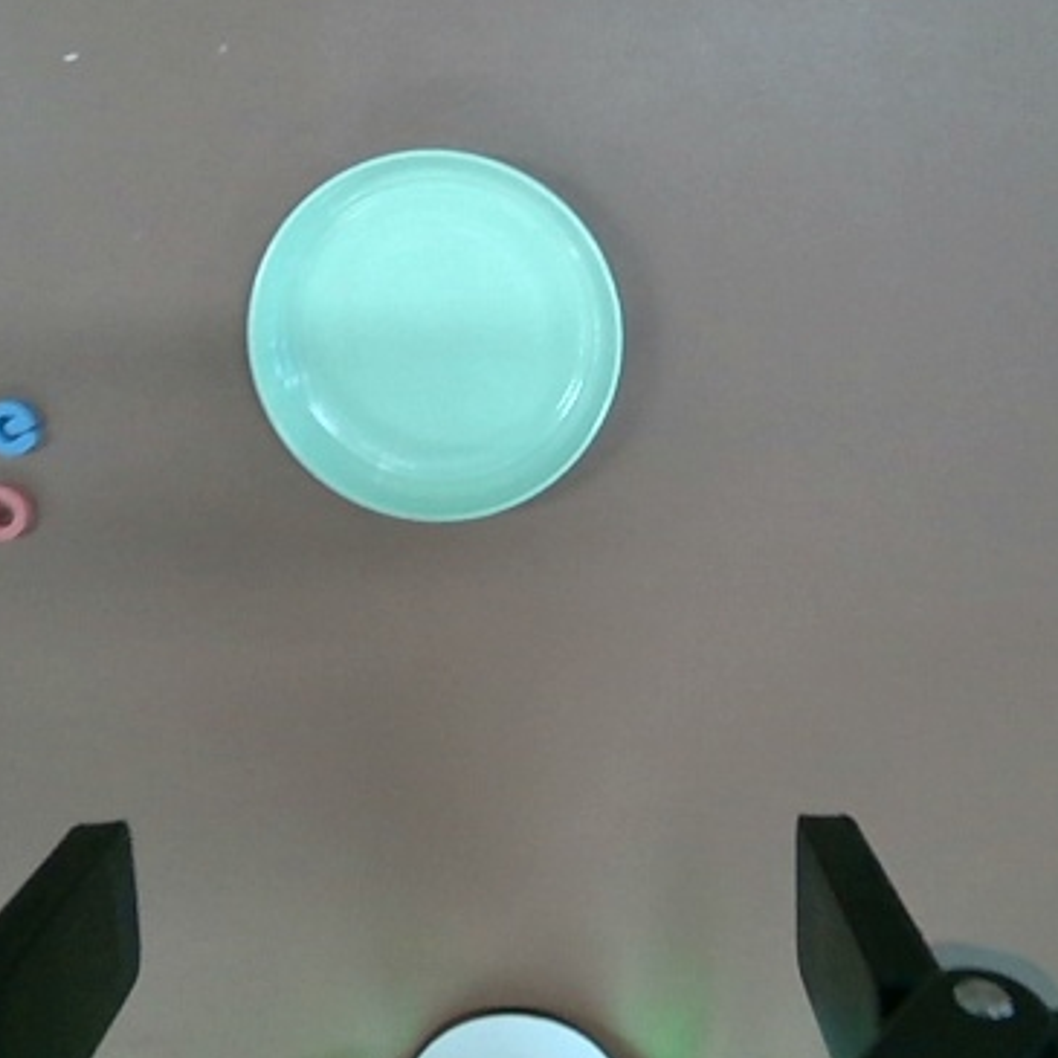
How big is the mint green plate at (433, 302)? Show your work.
Real size ~ 19.8 cm
Edges: (247, 336), (621, 336)
Size in pixels = 621 - 247 = 374 px
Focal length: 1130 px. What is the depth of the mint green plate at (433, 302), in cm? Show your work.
Depth = focal length * real size / size in pixels = 1130 * 19.8 / 374 = 59.8 cm
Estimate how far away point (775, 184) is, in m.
0.592
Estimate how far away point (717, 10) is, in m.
0.573
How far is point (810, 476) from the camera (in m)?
0.629
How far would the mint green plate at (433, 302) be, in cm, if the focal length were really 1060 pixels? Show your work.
Depth = focal length * real size / size in pixels = 1060 * 19.8 / 374 = 56.1 cm
